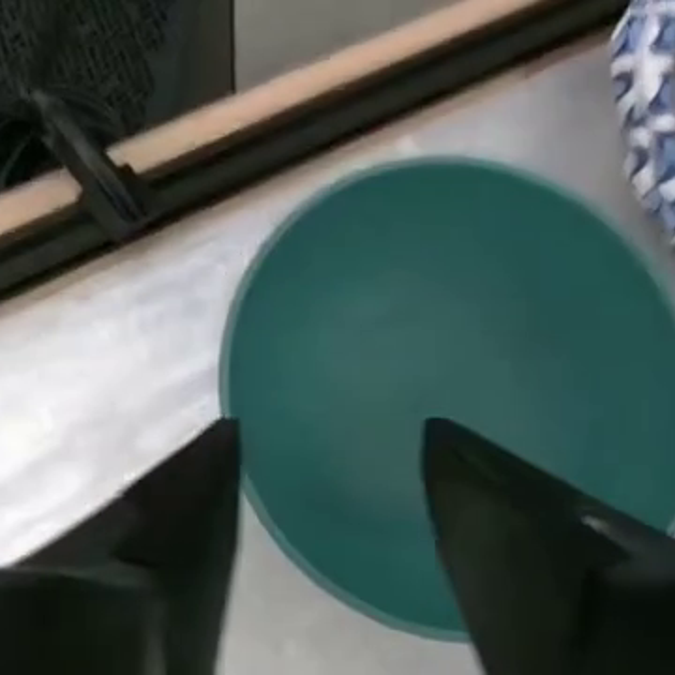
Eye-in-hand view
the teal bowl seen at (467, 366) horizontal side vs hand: right
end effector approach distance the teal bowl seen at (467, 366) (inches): 4.8
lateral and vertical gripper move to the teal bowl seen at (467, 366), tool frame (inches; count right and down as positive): 2.5, 1.4
